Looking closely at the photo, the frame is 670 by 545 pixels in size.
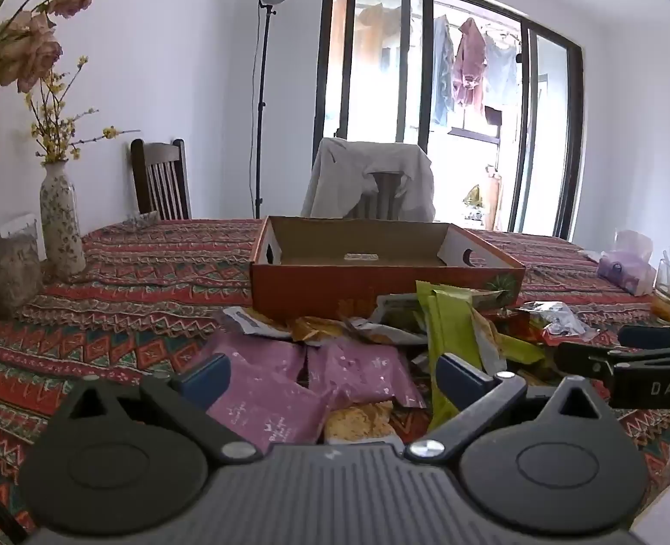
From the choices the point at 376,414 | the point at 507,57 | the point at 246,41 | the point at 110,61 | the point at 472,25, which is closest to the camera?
the point at 376,414

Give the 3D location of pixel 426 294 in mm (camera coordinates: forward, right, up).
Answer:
(280, 81, -19)

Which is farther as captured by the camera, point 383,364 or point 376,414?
point 383,364

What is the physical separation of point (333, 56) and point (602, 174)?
2.479 m

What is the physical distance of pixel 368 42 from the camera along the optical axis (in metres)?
1.963

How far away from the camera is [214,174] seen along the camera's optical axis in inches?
67.39

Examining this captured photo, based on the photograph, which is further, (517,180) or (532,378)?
(517,180)

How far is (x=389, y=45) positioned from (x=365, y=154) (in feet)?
4.743

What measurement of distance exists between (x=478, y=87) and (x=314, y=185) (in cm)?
247.7

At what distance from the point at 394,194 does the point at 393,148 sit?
196mm

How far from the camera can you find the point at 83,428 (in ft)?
0.170

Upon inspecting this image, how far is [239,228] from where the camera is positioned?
69.4 cm

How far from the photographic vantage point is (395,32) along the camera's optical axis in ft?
6.296

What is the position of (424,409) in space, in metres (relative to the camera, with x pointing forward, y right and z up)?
(0.229, 0.070, -0.106)

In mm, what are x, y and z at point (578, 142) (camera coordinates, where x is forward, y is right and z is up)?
(2101, 2170, 1165)

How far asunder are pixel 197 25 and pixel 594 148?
3.077m

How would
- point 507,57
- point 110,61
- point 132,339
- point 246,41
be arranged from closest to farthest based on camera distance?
point 132,339 → point 110,61 → point 246,41 → point 507,57

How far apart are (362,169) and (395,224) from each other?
81.7 centimetres

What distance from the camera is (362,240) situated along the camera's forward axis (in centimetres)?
54.1

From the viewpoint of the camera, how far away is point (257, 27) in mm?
1539

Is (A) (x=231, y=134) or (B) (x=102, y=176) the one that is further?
(A) (x=231, y=134)

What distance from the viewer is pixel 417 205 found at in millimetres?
1296

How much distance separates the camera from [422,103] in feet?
6.396
